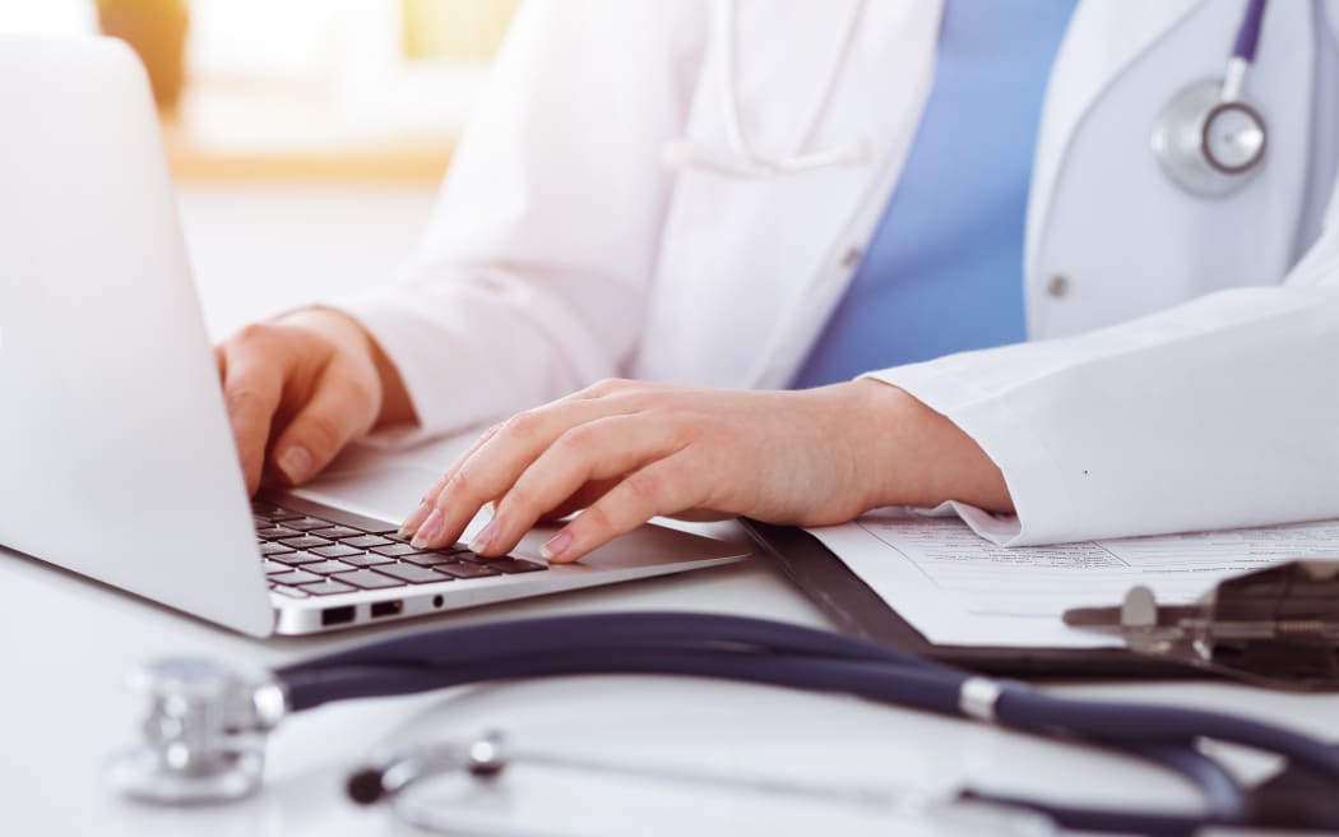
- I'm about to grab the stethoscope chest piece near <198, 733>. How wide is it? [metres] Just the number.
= 0.049
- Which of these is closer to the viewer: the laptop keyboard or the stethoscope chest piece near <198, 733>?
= stethoscope chest piece
